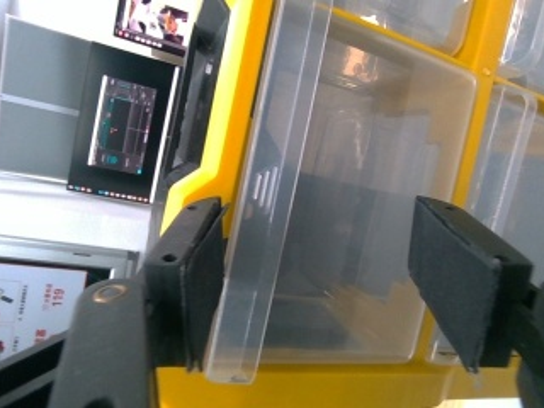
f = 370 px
(1) distance camera the spot at (250, 75)
(1) 4.6 centimeters
(2) 7.0 centimeters
(3) 10.6 centimeters
(4) 3.0 centimeters
Solution: 3
(2) How much farther from the viewer is the spot at (429, 266) than the spot at (487, 356)?
Solution: 2.1 centimeters
(3) depth from camera for the spot at (152, 187)
(1) 150.8 centimeters
(2) 86.4 centimeters
Solution: 1
(4) Okay, how far behind the spot at (283, 175) does the spot at (493, 94) sit?
(1) 3.5 centimeters
(2) 5.1 centimeters
(3) 2.4 centimeters
(4) 1.6 centimeters
Solution: 1
